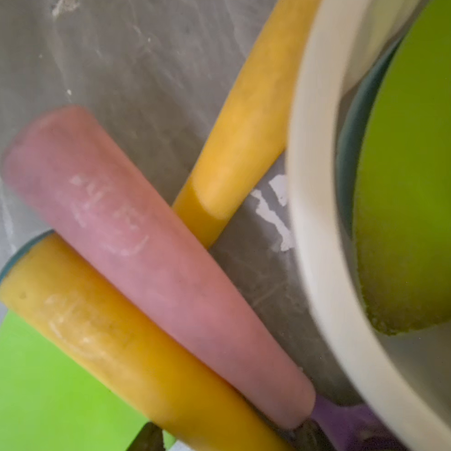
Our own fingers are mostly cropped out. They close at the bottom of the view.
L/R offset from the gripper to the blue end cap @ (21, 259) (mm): 48 left
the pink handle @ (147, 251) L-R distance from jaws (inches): 0.7 left
